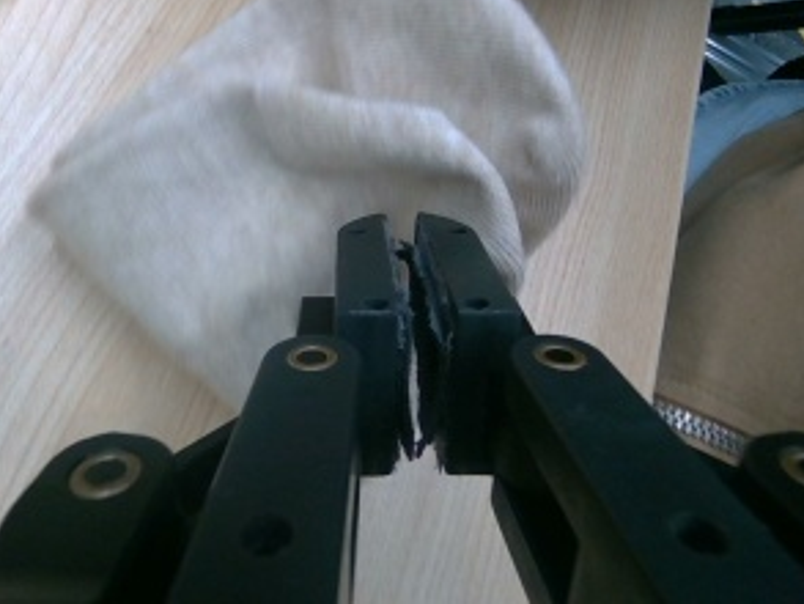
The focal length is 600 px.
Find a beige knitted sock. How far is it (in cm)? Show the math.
Location: (267, 168)
Opposite edges: (143, 320), (537, 31)
Span in pixels = √((537 - 143)² + (320 - 31)²) = 489 px
Physical span ≈ 9.0 cm
Distance = focal length × physical span / span in pixels = 600 × 9.0 / 489 = 11.0 cm
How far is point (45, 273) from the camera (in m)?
0.126
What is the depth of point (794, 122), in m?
0.274
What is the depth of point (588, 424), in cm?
6.0
